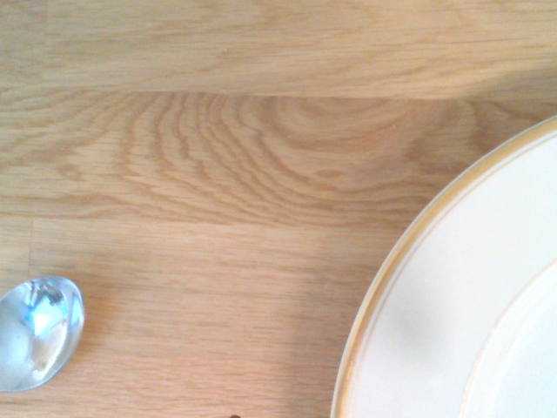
Say the depth of the spoon at (36, 331).
Measured from the camera, the spoon at (36, 331) is 18.3cm away.
Where along the depth axis is the surface at (309, 311), counting from the camera?
As far as I can tell, the surface at (309, 311) is 19.5cm from the camera.
Is the surface at (3, 132) nearer the camera than the cream plate at (452, 322) is? Return a boolean.
False
Give me the direct distance from the spoon at (36, 331) to the cream plate at (452, 322).
Between the spoon at (36, 331) and the cream plate at (452, 322), the distance is 14.1cm.
What's the depth to the surface at (456, 192)?
Relative to the camera, the surface at (456, 192) sits at a depth of 17.5cm.
Compute the depth of the surface at (8, 46) in camera coordinates.
As far as I can tell, the surface at (8, 46) is 20.5cm from the camera.
Please give distance of the surface at (439, 138) from the surface at (456, 192).
A straight line from the surface at (439, 138) to the surface at (456, 192) would be 3.1cm long.
